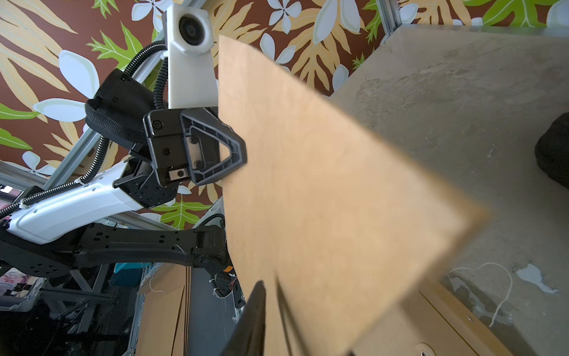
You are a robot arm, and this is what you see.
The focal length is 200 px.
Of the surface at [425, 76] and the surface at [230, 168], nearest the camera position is the surface at [230, 168].
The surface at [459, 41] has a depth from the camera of 45.5cm.
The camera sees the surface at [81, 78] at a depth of 46.2cm.
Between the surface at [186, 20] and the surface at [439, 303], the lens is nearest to the surface at [186, 20].
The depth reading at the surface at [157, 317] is 64.7cm.
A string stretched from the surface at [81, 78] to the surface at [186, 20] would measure 49.1cm.
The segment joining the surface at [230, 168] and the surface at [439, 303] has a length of 32.9cm.
